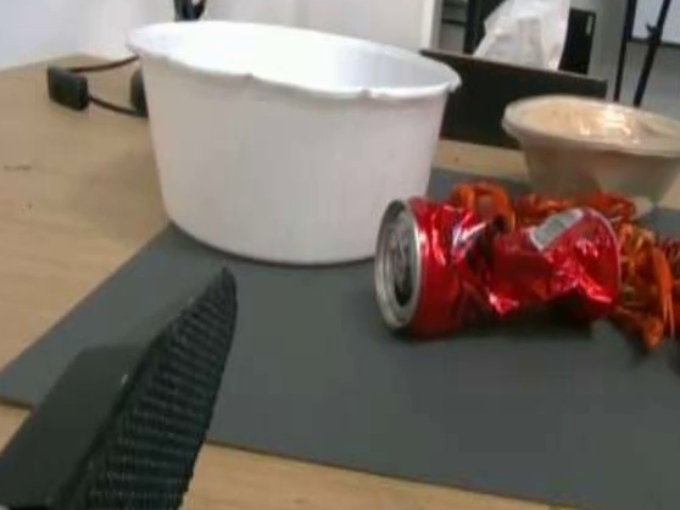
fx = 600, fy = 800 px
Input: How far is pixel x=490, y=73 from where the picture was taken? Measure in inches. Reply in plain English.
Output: Seen from the camera, pixel x=490, y=73 lies at a depth of 26 in.
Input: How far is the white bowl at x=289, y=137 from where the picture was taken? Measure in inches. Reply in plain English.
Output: Seen from the camera, the white bowl at x=289, y=137 lies at a depth of 13 in.
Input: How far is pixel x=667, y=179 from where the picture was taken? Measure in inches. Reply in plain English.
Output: Seen from the camera, pixel x=667, y=179 lies at a depth of 18 in.
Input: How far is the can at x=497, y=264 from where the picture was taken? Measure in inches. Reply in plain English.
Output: Seen from the camera, the can at x=497, y=264 lies at a depth of 12 in.
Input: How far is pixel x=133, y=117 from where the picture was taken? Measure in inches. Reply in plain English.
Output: Seen from the camera, pixel x=133, y=117 lies at a depth of 25 in.
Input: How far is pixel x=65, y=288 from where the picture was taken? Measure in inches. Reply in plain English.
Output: Seen from the camera, pixel x=65, y=288 lies at a depth of 13 in.
